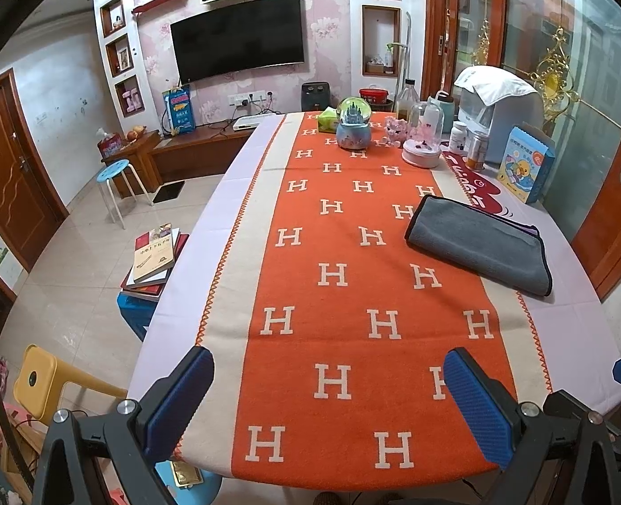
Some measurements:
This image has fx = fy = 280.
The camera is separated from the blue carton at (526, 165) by 515mm.
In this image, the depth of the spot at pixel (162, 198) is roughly 2124mm.
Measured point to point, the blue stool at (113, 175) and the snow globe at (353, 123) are 1883mm apart.
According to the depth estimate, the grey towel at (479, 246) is 438mm from the camera.
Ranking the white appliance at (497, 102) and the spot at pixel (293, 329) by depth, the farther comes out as the white appliance at (497, 102).
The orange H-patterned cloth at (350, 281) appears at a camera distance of 423mm.
